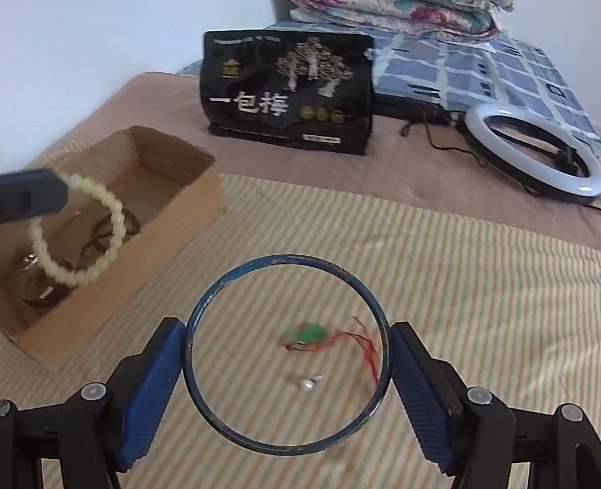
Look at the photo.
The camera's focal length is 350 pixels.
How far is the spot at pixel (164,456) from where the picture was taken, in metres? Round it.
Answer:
0.20 m
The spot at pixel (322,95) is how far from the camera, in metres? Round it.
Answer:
0.41 m
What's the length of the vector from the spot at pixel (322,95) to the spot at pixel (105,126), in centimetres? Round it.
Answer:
39 cm
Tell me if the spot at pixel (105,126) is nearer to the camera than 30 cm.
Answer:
No
